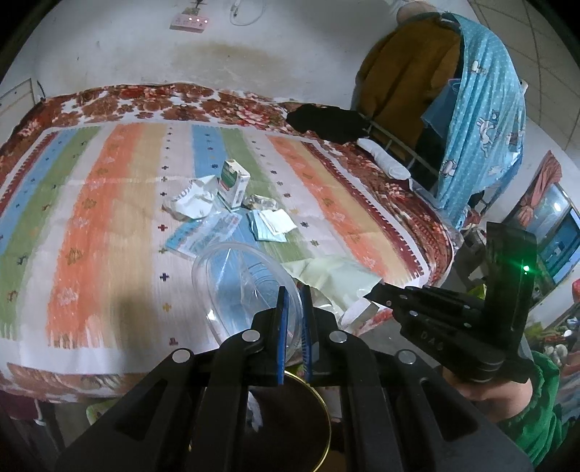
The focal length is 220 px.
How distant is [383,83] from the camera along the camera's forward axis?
1.070m

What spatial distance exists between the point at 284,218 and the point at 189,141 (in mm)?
450

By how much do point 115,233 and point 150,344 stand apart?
0.230 m

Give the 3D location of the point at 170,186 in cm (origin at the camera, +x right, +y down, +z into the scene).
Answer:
(-29.9, -12.9, 47.3)

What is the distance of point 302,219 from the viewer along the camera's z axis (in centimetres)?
57.3

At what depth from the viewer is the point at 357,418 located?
4.1 cm

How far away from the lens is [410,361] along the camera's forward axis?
0.197ft

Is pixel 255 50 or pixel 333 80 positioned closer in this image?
pixel 255 50

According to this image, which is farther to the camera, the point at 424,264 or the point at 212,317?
the point at 424,264

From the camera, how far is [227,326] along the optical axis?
15.6 cm

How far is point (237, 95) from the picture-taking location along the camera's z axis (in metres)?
1.021

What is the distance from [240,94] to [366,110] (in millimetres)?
835

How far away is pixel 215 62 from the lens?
2.784 ft

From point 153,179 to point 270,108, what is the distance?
0.870 metres

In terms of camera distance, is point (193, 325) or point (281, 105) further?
point (281, 105)

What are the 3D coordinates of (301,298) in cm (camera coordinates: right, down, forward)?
(0.4, 3.1, 11.5)

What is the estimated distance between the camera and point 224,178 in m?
0.467

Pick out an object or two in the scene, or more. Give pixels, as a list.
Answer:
- clear round plastic tub (246, 287)
